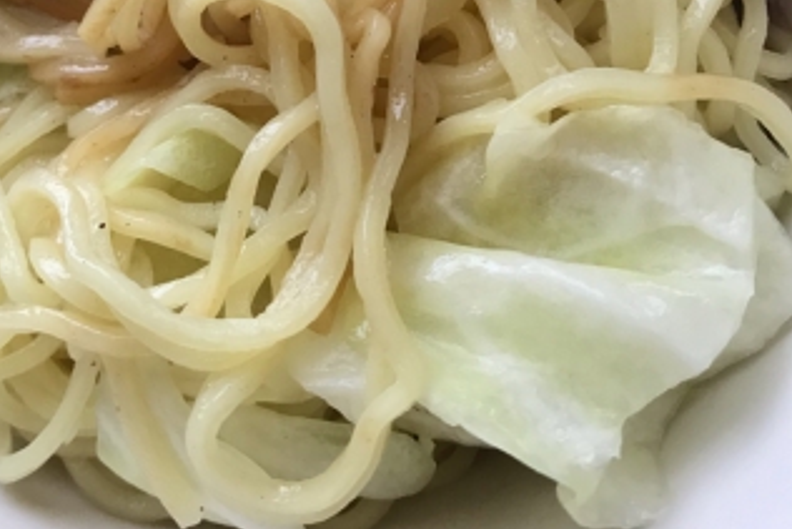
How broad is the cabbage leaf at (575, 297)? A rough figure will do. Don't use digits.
five centimetres
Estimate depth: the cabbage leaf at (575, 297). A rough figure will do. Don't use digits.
twenty-one centimetres
